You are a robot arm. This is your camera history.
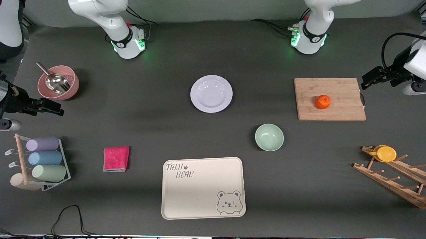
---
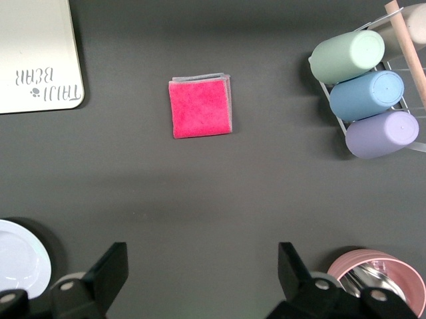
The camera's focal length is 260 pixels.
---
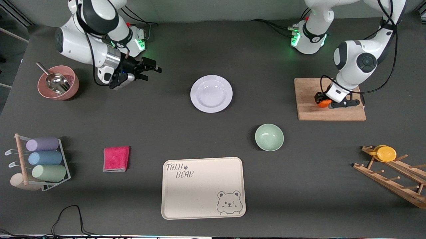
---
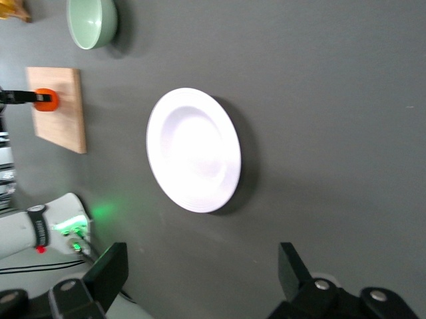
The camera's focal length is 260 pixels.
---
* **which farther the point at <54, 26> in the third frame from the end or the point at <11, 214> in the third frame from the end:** point at <11, 214> in the third frame from the end
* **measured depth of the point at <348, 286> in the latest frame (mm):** 355
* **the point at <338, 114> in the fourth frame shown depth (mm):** 321
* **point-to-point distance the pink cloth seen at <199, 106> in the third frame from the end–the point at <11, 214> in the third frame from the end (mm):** 516
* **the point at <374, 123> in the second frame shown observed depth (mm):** 406
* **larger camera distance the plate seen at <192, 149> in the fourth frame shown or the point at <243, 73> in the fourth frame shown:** plate seen at <192, 149> in the fourth frame shown
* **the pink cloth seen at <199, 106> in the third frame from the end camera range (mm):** 514
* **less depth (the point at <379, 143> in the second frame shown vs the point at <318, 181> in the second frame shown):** point at <379, 143> in the second frame shown
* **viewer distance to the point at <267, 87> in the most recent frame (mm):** 372
